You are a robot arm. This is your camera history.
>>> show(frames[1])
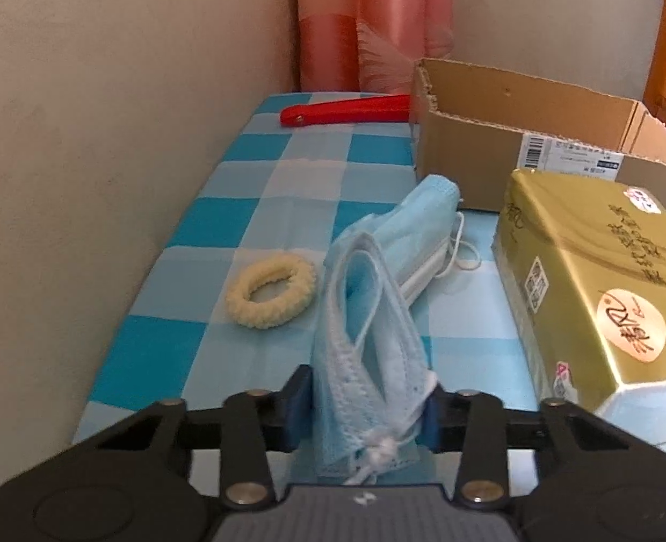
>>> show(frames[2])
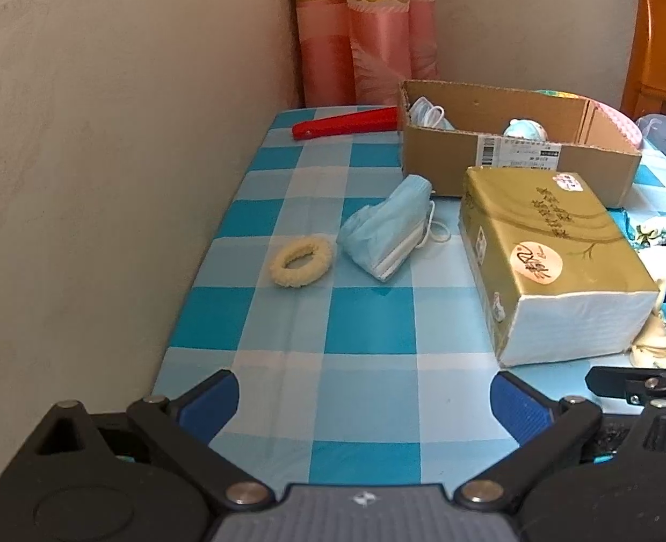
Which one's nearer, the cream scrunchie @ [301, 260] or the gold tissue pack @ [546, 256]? the gold tissue pack
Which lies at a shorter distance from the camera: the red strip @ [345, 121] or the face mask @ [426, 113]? the face mask
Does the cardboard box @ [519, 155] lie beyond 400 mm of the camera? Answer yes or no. no
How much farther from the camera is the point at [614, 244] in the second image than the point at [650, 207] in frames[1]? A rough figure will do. 36 mm
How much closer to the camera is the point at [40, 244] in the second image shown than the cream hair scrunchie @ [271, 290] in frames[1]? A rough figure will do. 62 mm
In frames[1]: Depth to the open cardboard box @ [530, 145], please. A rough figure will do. 214 mm
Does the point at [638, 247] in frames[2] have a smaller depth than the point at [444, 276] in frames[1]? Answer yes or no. no
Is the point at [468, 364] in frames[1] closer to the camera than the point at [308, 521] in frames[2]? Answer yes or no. no
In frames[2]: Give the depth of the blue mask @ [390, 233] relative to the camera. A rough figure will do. 277 mm
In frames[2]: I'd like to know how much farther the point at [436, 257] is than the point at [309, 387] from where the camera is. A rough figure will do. 70 mm
